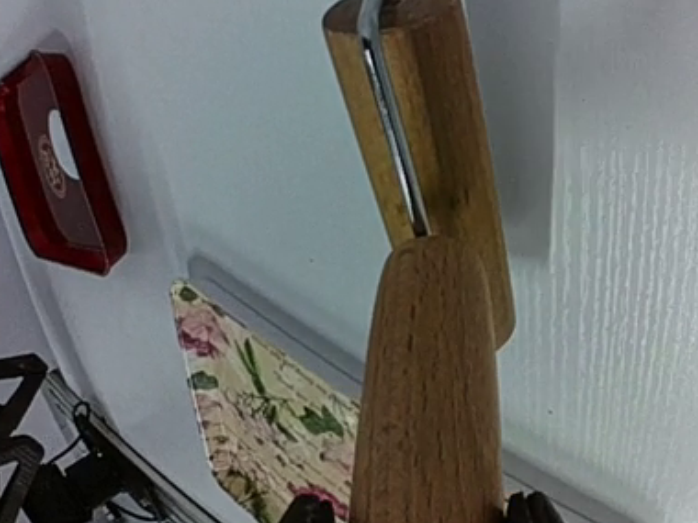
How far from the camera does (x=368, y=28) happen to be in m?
0.12

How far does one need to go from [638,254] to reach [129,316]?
16.79 inches

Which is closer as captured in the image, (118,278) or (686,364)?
(686,364)

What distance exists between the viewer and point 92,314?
58.4 centimetres

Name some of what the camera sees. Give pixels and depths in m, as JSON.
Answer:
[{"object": "rolling pin", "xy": [416, 144], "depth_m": 0.133}]

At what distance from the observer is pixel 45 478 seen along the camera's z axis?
67.2 cm

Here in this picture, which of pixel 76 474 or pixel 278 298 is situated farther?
pixel 76 474

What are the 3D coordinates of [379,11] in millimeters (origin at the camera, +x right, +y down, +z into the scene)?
(6, -51, 123)

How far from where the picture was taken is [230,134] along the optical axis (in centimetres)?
29.0

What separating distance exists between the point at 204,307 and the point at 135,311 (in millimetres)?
146

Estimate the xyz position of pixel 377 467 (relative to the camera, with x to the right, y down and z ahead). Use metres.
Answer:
(0.004, 0.032, 0.094)

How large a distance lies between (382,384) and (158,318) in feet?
1.24

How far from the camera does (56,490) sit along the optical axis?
0.67 meters

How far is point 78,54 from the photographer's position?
385 mm

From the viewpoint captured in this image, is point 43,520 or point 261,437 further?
point 43,520

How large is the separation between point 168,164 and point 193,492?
0.40 m

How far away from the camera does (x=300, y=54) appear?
9.24 inches

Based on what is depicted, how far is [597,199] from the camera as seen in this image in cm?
17.2
